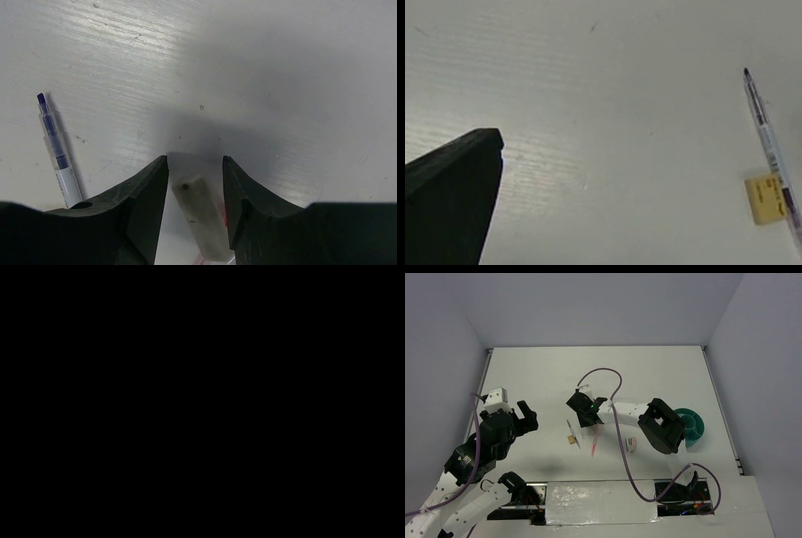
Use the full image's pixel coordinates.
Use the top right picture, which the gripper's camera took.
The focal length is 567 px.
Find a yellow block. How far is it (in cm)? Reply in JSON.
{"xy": [761, 198], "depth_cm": 39.7}
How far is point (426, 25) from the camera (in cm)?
38.0
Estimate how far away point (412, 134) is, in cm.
36.2
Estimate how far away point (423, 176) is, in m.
0.108
